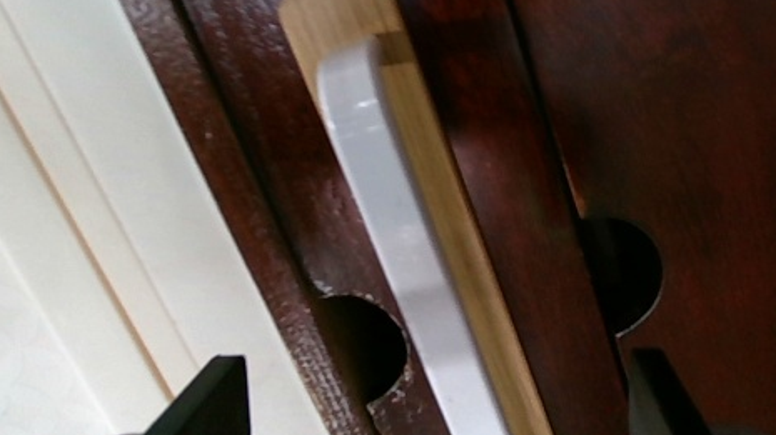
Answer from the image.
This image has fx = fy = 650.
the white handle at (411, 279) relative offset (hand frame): 5 millimeters left, 17 millimeters up and 7 millimeters back
